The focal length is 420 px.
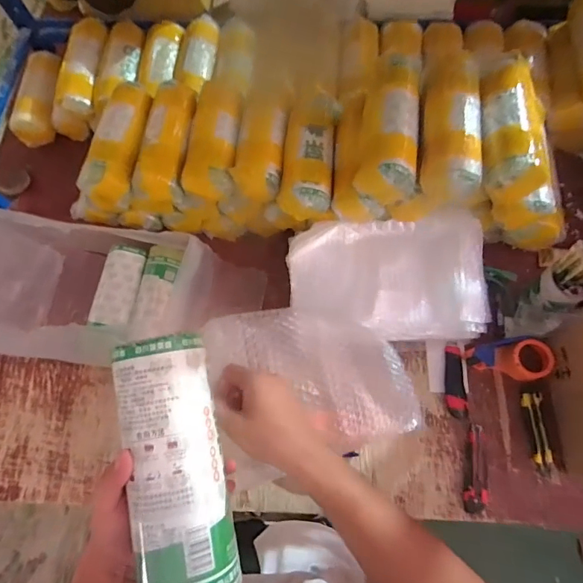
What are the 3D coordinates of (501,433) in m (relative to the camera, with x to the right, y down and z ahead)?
(0.408, 0.276, 0.816)

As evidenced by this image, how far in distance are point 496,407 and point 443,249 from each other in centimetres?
33.6

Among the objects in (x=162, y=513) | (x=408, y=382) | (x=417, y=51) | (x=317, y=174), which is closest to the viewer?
(x=162, y=513)

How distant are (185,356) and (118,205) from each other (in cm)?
59.6

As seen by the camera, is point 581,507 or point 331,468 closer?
point 331,468

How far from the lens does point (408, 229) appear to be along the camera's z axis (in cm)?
80.6

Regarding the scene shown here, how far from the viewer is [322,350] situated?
565 millimetres

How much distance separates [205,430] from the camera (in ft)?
1.245

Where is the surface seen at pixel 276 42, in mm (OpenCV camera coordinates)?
(-32, -546, 919)

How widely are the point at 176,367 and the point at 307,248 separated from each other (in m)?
0.477

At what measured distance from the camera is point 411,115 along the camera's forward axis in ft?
2.311

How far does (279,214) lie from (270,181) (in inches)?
2.86

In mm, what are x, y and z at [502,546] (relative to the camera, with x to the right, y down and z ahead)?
(737, 890, 1465)

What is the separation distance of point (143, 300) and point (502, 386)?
0.743 meters

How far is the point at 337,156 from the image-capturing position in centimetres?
81.5

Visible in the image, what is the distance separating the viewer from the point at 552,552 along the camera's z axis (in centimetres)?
136.4

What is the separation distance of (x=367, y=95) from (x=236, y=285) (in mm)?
454

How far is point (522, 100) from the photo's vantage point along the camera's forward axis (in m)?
0.690

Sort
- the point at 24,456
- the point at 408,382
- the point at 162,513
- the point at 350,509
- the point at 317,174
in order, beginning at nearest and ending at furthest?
1. the point at 162,513
2. the point at 350,509
3. the point at 408,382
4. the point at 317,174
5. the point at 24,456

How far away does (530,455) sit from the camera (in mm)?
793

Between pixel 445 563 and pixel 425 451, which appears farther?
pixel 425 451

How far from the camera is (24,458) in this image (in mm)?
845
